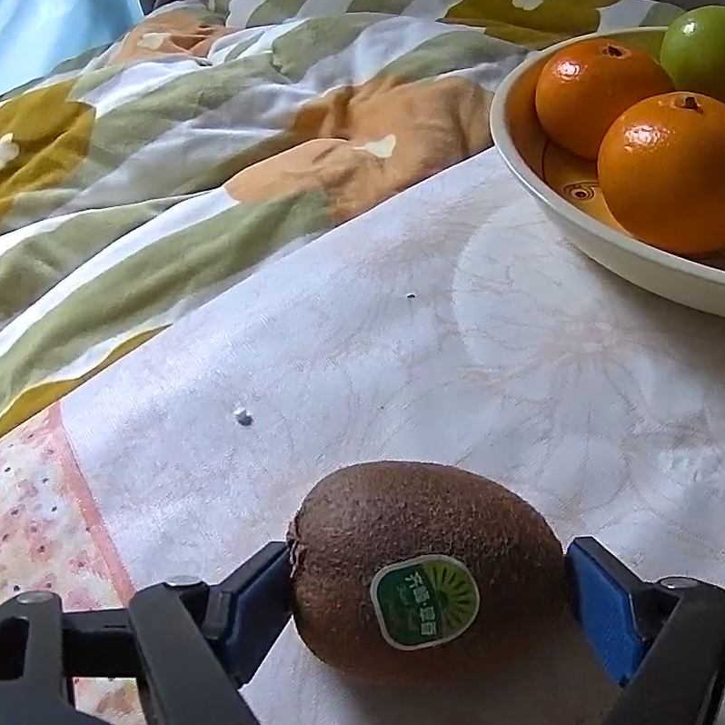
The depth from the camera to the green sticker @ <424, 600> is 4.8 inches.
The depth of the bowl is 7.6 inches.
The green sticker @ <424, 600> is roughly 0.8 inches across.
